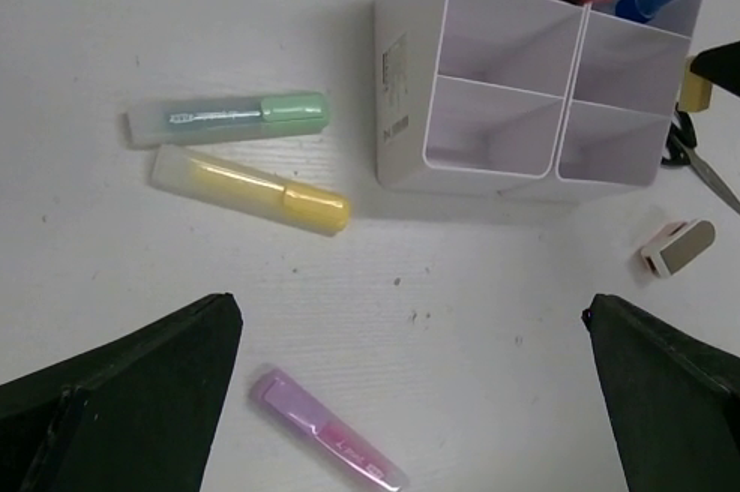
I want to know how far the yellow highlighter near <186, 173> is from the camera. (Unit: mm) ~337 mm.
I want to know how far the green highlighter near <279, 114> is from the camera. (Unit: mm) ~360 mm.
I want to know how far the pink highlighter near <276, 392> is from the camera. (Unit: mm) ~342 mm.
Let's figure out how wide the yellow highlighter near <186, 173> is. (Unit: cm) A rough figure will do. ~3 cm.
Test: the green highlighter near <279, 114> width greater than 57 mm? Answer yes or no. No.
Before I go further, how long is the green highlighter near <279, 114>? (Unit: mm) ~116 mm.
